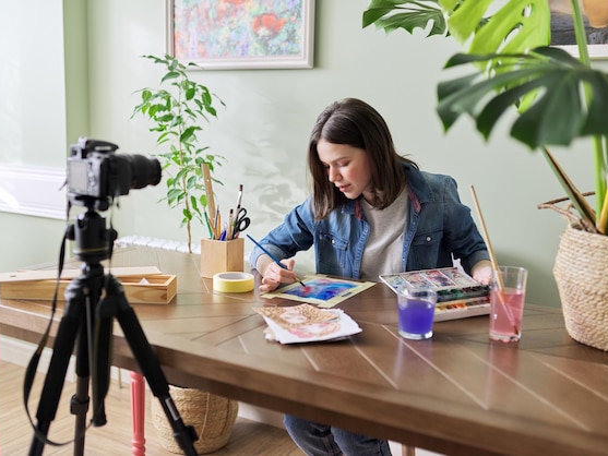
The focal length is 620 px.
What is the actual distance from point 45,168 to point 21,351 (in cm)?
91

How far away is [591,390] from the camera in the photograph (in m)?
0.97

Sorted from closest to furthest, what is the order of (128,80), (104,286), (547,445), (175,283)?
(547,445), (104,286), (175,283), (128,80)

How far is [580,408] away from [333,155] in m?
0.94

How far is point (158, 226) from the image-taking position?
2735 millimetres

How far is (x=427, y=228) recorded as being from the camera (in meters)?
1.74

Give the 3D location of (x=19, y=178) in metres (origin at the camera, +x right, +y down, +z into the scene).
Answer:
(-1.34, -0.23, 2.93)

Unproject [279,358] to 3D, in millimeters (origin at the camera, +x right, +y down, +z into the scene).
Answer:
(-42, 230, 1089)

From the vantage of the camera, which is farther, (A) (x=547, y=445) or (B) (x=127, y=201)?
(B) (x=127, y=201)

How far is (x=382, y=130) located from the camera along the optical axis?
5.56 ft

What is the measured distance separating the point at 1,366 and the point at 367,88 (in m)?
2.22

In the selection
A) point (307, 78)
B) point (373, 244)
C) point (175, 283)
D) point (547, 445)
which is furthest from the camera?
point (307, 78)

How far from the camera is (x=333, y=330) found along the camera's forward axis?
47.4 inches

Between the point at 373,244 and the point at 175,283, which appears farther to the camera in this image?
the point at 373,244

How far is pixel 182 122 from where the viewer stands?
2312mm

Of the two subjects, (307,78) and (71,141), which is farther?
(71,141)

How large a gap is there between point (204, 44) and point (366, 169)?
113 cm

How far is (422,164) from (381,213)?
1.40ft

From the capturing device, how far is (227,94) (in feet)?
8.16

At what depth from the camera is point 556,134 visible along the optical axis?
722 mm

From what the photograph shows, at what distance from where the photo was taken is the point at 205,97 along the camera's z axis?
7.49 ft

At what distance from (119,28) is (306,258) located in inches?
51.7

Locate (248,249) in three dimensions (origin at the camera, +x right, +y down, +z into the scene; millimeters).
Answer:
(-224, 86, 2481)
